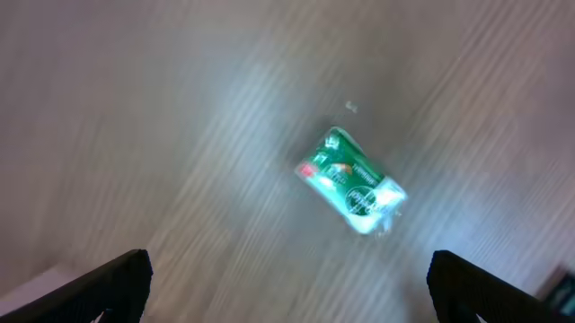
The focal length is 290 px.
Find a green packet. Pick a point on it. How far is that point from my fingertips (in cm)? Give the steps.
Where the fingertips would meet: at (284, 267), depth ≈ 9.5 cm
Green packet: at (362, 192), depth ≈ 25.9 cm
Forward = object depth - fingertip depth = 25.9 - 9.5 = 16.4 cm
Right of the fingertips ≈ 6.9 cm
Down from the fingertips ≈ -0.6 cm
Distance = sqrt(forward^2 + right^2 + down^2) = sqrt(16.4^2 + 6.9^2 + (-0.6)^2) = 17.8 cm
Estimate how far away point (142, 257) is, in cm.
9.2
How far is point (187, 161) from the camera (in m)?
0.300
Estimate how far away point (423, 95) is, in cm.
27.4
